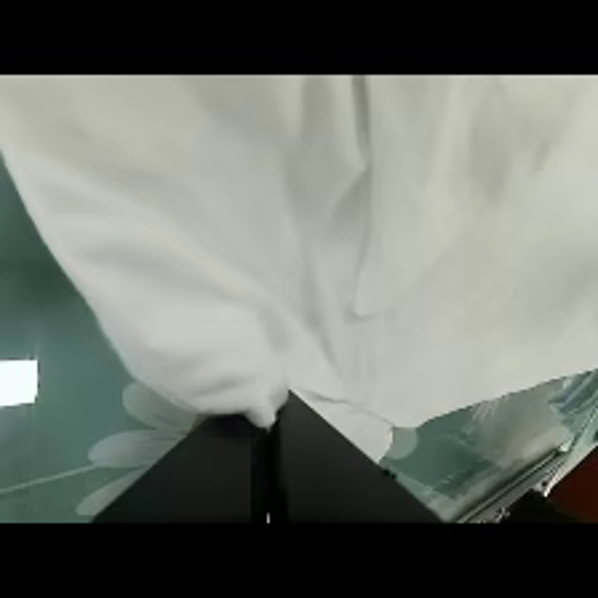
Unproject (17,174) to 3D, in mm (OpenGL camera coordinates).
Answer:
(-55, 28, -135)

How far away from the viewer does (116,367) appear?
185 mm

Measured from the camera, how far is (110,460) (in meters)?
0.202

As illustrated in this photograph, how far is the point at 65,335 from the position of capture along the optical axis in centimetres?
16.7

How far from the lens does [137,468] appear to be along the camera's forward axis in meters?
0.211

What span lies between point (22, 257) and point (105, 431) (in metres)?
0.067

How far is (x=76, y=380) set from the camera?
0.177 m

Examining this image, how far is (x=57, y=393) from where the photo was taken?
175mm

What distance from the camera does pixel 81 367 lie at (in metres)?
0.176

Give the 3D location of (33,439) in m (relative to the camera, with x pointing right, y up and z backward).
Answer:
(-0.067, -0.036, -0.176)

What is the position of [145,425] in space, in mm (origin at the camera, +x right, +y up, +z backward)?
(-43, -37, -205)

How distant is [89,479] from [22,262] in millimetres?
81

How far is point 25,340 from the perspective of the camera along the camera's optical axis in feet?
0.523

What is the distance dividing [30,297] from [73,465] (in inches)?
2.43

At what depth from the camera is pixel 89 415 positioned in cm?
18.6
